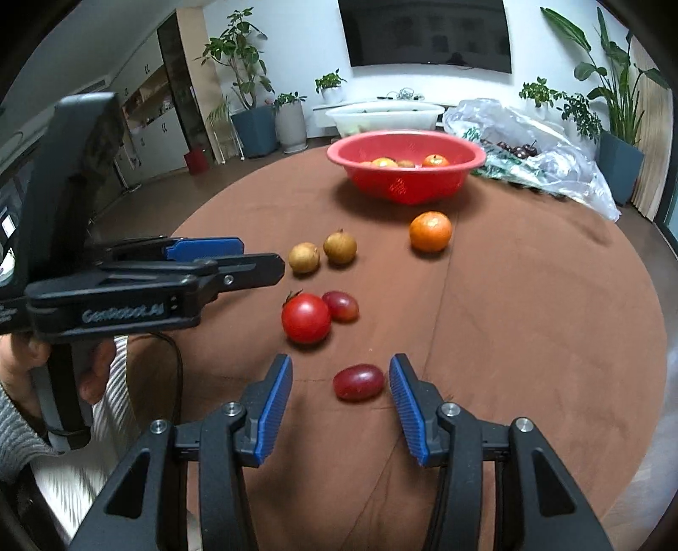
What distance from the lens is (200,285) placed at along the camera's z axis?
3.82 inches

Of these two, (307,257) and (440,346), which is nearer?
(440,346)

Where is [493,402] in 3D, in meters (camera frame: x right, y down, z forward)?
(0.084, 0.060, 0.115)

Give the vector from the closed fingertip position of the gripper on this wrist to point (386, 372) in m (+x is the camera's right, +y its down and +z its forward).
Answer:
(0.025, 0.009, 0.012)

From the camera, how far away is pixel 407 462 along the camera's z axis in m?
0.10

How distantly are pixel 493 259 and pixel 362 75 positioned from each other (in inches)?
92.07

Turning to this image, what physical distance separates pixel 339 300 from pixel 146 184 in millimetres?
4952

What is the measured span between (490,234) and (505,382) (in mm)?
151

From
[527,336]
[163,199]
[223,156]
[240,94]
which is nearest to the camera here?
[527,336]

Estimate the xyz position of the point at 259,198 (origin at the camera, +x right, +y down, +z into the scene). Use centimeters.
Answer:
(-12.1, -14.1, 35.5)

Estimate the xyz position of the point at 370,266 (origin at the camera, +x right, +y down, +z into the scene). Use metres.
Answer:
(0.024, -0.022, 0.208)

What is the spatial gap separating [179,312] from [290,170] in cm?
40.6

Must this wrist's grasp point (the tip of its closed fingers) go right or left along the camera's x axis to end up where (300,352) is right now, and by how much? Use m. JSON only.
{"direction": "left", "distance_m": 0.027}

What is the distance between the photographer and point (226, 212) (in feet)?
1.13

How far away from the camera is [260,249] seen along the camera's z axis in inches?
9.97

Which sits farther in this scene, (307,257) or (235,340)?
(307,257)

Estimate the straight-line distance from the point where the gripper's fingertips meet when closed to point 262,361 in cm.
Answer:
6.1

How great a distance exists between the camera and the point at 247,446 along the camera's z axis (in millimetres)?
62

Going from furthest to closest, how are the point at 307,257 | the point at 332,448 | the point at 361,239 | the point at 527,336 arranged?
1. the point at 361,239
2. the point at 307,257
3. the point at 527,336
4. the point at 332,448

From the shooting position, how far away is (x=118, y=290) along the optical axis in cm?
6.7

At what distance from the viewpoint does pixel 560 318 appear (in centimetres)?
13.9

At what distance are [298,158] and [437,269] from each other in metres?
0.42

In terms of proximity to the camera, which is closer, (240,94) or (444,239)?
(444,239)

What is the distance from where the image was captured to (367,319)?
171 mm

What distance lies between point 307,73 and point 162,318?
2562mm

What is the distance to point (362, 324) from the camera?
16.9 centimetres

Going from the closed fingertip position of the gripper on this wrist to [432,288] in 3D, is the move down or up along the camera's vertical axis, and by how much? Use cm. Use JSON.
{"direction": "up", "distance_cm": 4.0}
